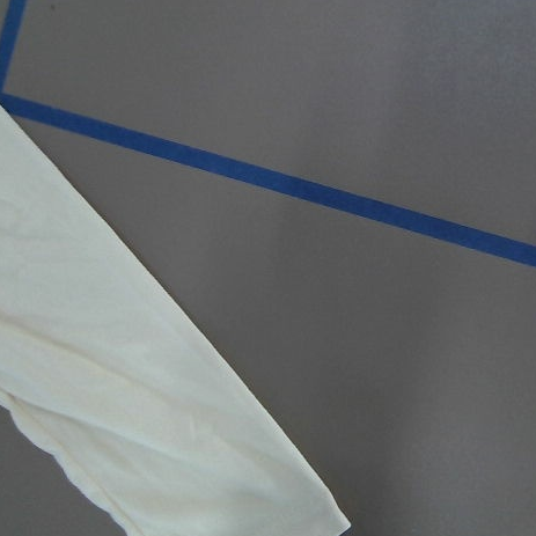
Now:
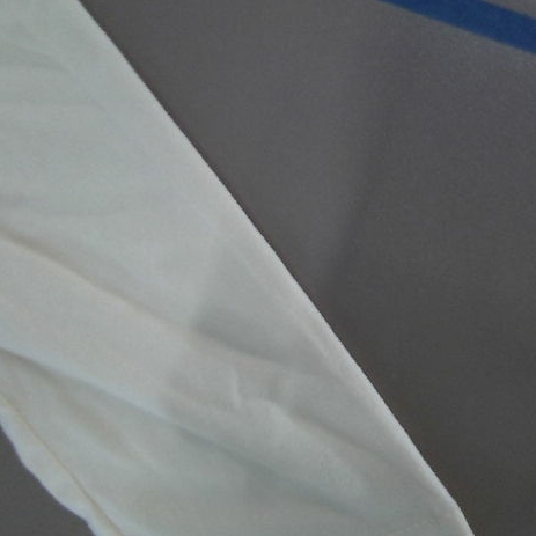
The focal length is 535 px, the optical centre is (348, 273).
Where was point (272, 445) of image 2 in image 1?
[217, 460]
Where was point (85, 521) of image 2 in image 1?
[108, 513]
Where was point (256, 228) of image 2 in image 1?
[199, 331]
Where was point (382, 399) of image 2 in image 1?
[281, 429]
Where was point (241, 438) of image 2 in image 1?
[198, 457]
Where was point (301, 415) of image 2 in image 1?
[233, 441]
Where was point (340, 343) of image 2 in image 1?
[254, 397]
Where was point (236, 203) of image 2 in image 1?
[186, 316]
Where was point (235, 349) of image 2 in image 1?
[191, 404]
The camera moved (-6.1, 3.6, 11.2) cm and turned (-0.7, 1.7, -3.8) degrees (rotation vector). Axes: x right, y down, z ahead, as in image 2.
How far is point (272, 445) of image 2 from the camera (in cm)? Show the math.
Same point in image 1: (217, 460)
Lens distortion: small
With the camera's turn undone = (217, 460) rotated by (0.7, -1.7, 3.8) degrees = (189, 445)
Disparity in x = 189 − 272 = -83 px
Pixels from centre = 189 − 348 = -159 px
Depth = (focal length × move right − pixels from centre × move ahead) ÷ disparity = (535 × (-6.1) − (-159) × 11.2) ÷ (-83) = (-3263.5 − (-1780.8)) ÷ (-83) = -1482.7 ÷ (-83) = 17.9 cm
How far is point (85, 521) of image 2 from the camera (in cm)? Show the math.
Same point in image 1: (108, 513)
Lens distortion: small
With the camera's turn undone = (108, 513) rotated by (0.7, -1.7, 3.8) degrees = (75, 491)
Disparity in y = 491 − 521 = -30 px
Pixels from centre = 491 − 273 = 218 px
Depth = (focal length × move down − pixels from centre × move ahead) ÷ disparity = (535 × 3.6 − 218 × 11.2) ÷ (-30) = (1926 − 2441.6) ÷ (-30) = -515.6 ÷ (-30) = 17.2 cm
